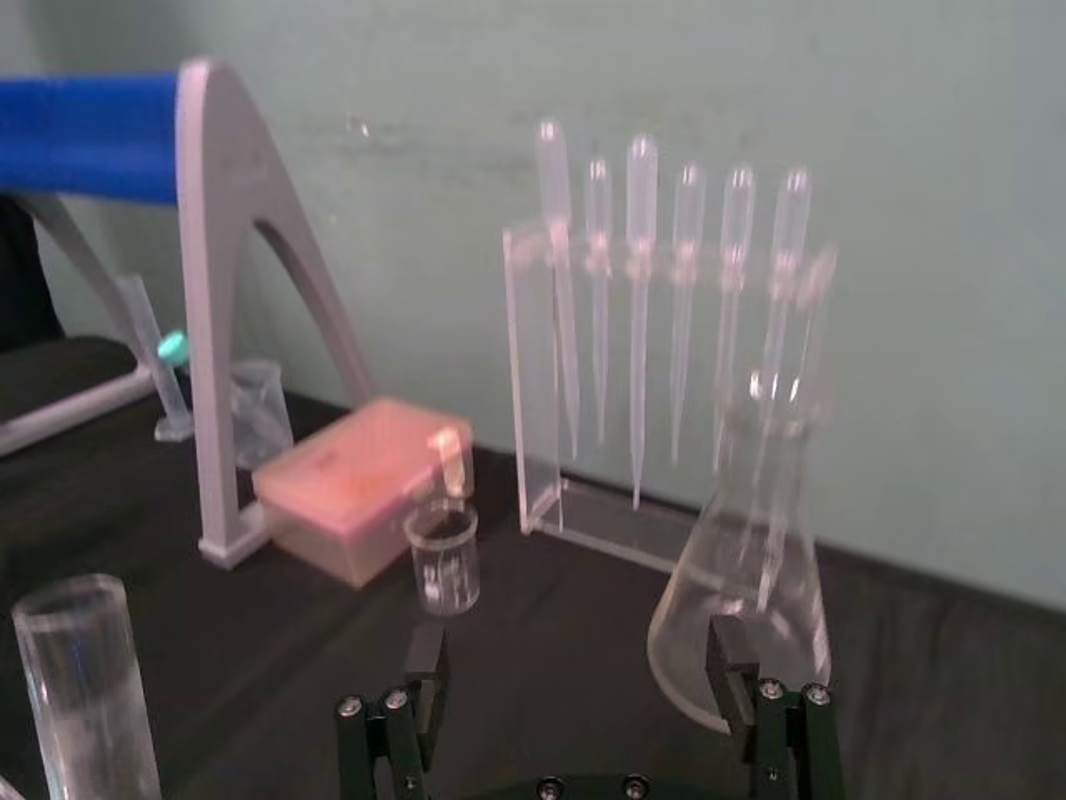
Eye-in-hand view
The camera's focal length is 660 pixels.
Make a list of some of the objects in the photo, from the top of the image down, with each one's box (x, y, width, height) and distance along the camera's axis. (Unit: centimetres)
1. blue and white stand: [0, 60, 373, 508], 33.2 cm
2. clear plastic pipette: [536, 118, 44, 339], 31.9 cm
3. clear plastic pipette: [626, 135, 32, 373], 30.3 cm
4. clear plastic pipette: [670, 163, 36, 302], 29.9 cm
5. clear plastic pipette: [713, 165, 42, 307], 29.7 cm
6. clear plastic pipette: [753, 168, 58, 442], 28.3 cm
7. clear acrylic pipette rack: [503, 208, 333, 364], 45.7 cm
8. clear plastic beaker: [232, 360, 61, 110], 49.3 cm
9. pink plastic box: [253, 397, 220, 191], 36.9 cm
10. clear plastic beaker: [403, 498, 77, 119], 37.0 cm

